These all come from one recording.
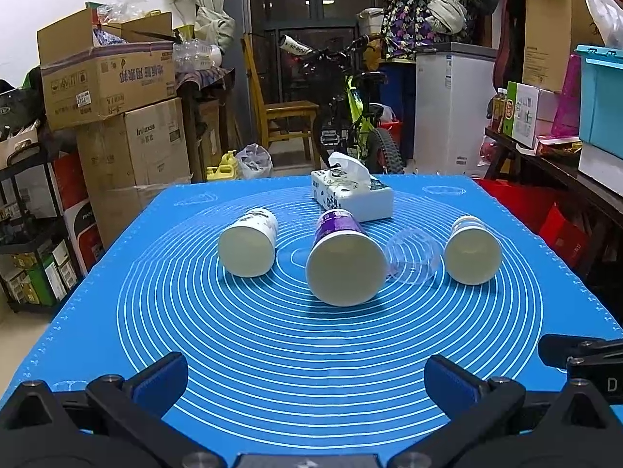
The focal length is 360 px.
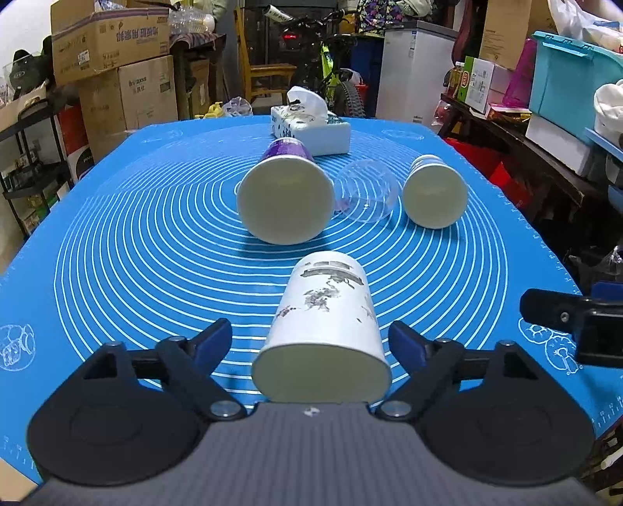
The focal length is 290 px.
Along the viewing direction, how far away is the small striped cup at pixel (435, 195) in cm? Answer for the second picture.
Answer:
About 26.5cm.
